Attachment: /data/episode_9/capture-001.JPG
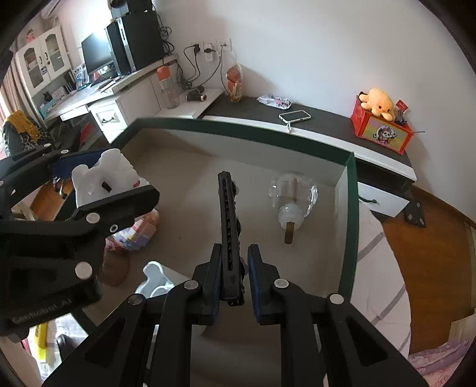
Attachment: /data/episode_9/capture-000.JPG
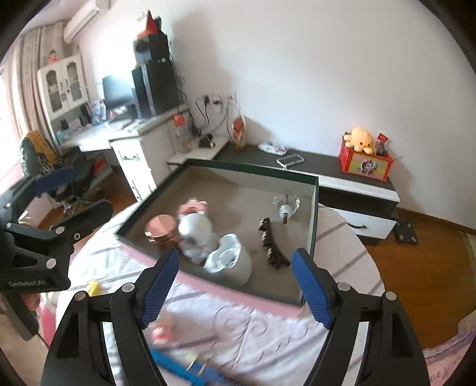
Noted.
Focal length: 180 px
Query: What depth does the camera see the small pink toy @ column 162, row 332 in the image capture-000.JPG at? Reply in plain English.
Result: About 16.7 cm from the camera.
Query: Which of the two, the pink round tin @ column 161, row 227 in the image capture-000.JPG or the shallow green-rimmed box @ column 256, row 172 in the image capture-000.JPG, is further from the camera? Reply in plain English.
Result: The shallow green-rimmed box sits farther back.
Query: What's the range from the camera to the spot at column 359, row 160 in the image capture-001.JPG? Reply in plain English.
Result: Its depth is about 66.8 cm.
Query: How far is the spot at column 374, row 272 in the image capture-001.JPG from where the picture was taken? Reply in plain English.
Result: Around 13.1 cm.
